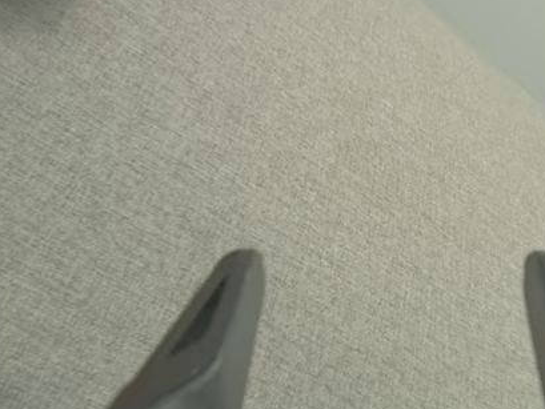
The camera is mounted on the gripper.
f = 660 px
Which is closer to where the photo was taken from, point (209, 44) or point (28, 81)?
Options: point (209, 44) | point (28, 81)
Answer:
point (28, 81)
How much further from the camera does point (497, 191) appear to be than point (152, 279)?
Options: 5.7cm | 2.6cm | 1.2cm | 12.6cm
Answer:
12.6cm
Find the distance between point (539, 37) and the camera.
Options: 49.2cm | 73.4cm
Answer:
73.4cm
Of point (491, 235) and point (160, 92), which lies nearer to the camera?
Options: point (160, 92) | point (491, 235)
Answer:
point (160, 92)
